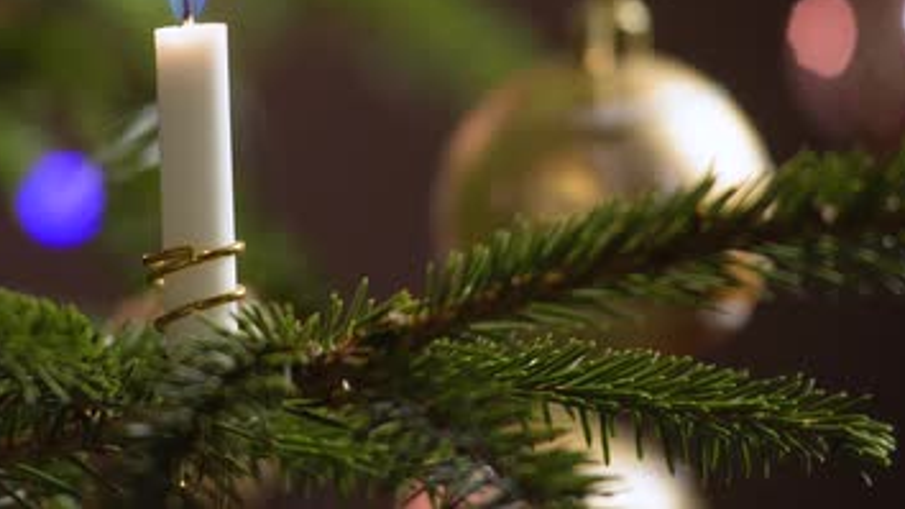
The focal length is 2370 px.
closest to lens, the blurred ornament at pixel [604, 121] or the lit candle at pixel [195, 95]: lit candle
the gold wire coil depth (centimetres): 39
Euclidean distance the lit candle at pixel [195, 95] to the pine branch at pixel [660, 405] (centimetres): 9
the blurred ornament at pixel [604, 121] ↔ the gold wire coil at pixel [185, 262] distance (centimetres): 18
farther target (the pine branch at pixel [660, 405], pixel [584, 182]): pixel [584, 182]
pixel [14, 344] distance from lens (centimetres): 38
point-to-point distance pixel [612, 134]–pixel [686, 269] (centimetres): 17
